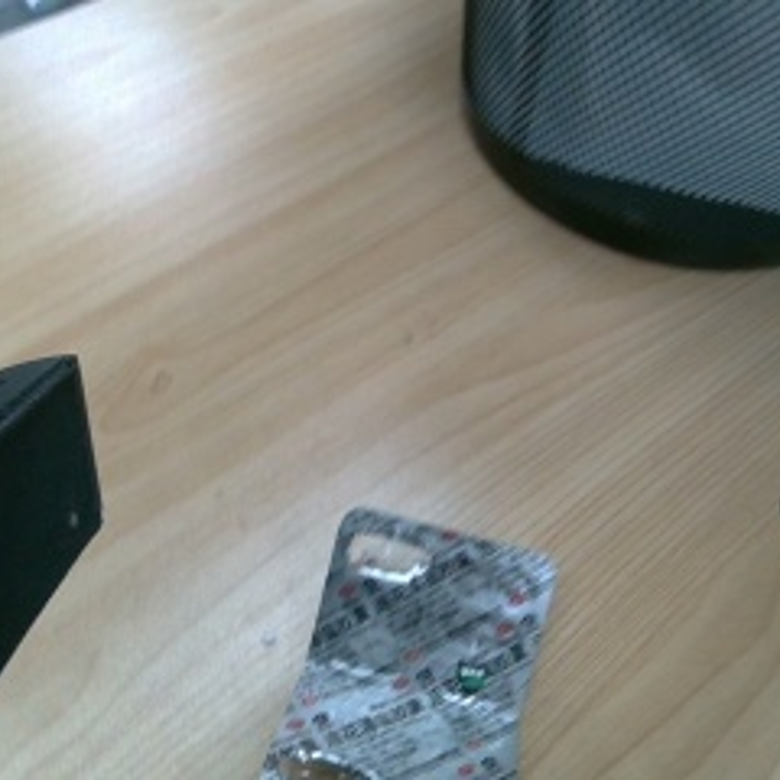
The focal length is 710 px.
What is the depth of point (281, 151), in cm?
28.9
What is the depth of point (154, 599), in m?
0.198
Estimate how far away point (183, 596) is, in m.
0.199
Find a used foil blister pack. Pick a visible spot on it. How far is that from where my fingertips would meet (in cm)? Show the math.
Where the fingertips would meet: at (459, 402), depth: about 11.2 cm
Used foil blister pack: at (407, 700), depth: about 18.2 cm
Ahead = object depth - fingertip depth = 18.2 - 11.2 = 7.0 cm
Right of the fingertips: about -0.7 cm
Down from the fingertips: about 7.8 cm
Total distance = sqrt(ahead^2 + right^2 + down^2) = sqrt(7.0^2 + (-0.7)^2 + 7.8^2) = 10.5 cm
